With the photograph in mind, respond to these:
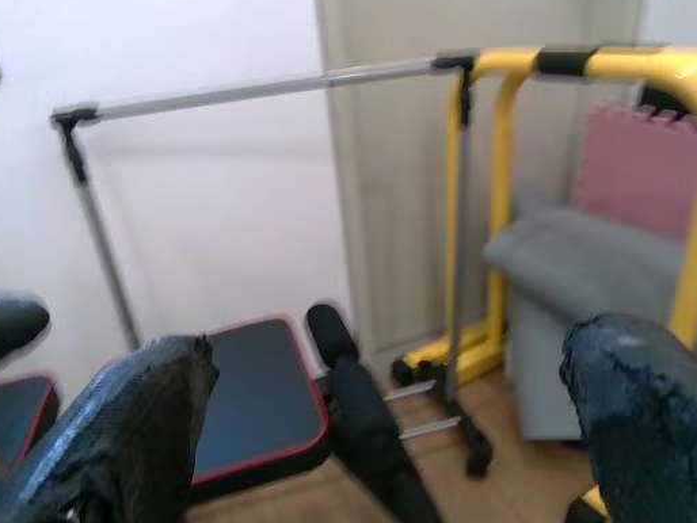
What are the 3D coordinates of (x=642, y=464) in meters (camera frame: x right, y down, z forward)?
(0.041, 0.028, 0.077)

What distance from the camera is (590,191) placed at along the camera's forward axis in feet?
3.874

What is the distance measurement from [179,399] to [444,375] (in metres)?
1.197

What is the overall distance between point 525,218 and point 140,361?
42.37 inches

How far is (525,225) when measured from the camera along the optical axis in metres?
1.067

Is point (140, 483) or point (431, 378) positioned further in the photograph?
point (431, 378)

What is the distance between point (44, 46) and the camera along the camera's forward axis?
2.771 feet

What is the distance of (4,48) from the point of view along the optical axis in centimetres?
82.8

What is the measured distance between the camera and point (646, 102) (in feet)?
3.555

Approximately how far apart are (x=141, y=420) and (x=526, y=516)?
100.4 centimetres

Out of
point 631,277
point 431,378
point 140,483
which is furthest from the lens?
point 431,378

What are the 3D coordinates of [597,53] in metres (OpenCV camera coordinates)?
(0.337, -0.282, 0.768)

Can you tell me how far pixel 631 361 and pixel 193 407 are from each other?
6.8 cm

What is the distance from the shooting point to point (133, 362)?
0.268 ft

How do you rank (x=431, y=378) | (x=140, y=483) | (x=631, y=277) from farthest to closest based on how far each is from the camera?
(x=431, y=378) → (x=631, y=277) → (x=140, y=483)

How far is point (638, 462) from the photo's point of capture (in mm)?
78

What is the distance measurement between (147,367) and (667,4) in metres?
1.230

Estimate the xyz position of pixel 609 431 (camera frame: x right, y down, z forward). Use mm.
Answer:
(40, 26, 84)

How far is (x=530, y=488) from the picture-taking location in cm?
97.3

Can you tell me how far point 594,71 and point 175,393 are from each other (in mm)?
824

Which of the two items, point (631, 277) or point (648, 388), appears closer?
point (648, 388)

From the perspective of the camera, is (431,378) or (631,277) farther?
(431,378)

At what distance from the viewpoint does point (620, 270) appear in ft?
2.993
